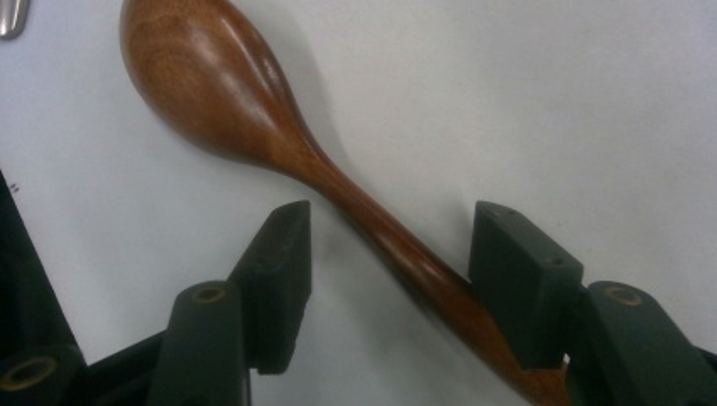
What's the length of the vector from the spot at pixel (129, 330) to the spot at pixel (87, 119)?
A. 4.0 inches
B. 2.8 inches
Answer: B.
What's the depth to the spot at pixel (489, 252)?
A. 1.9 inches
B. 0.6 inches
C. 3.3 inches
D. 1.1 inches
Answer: C.
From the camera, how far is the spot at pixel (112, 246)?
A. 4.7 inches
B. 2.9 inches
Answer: A.
